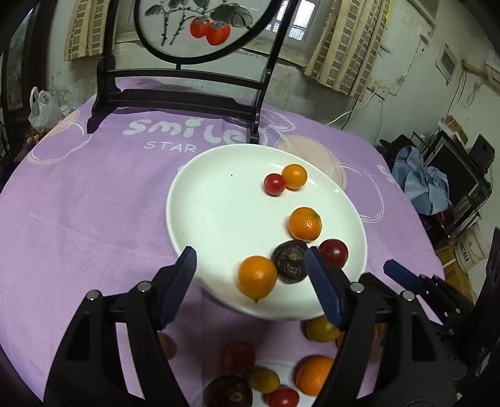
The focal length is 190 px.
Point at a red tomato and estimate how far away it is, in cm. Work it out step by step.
Pixel: (275, 184)
Endpoints: (263, 184), (285, 184)
Span in the image = 285 − 263 = 22 px
Actual span ≈ 3.0 cm
Distance from the camera = focal length × actual span / span in the image = 190 × 3.0 / 22 = 25.9 cm
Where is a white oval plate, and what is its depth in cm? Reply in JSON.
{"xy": [221, 212], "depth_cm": 23.0}
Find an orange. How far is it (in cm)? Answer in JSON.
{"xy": [304, 222], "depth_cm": 21.4}
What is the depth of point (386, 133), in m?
1.035
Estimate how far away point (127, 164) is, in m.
0.235
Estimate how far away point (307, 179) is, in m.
0.306
